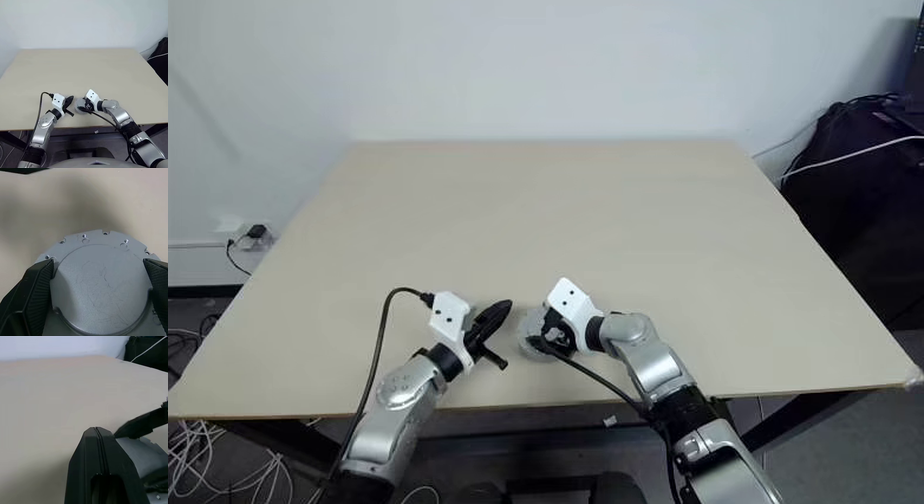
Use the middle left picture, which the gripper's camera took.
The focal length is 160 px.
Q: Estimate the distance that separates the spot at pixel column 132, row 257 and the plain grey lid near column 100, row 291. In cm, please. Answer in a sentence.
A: Measured in 3D, the distance from the spot at pixel column 132, row 257 to the plain grey lid near column 100, row 291 is 3.0 centimeters.
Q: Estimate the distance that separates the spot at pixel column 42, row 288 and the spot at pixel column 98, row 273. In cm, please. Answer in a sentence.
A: Measured in 3D, the distance from the spot at pixel column 42, row 288 to the spot at pixel column 98, row 273 is 3.3 centimeters.
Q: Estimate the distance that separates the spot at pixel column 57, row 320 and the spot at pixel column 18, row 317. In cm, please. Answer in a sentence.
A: Measured in 3D, the distance from the spot at pixel column 57, row 320 to the spot at pixel column 18, row 317 is 2.7 centimeters.
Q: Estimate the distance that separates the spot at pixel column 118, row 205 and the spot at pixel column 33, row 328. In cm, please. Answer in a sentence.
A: Measured in 3D, the distance from the spot at pixel column 118, row 205 to the spot at pixel column 33, row 328 is 14.4 centimeters.
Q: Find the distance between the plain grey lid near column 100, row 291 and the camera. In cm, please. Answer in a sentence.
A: The plain grey lid near column 100, row 291 sits 8.5 centimeters from the camera.
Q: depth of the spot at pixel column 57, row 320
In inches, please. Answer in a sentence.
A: Relative to the camera, the spot at pixel column 57, row 320 sits at a depth of 3.1 inches.
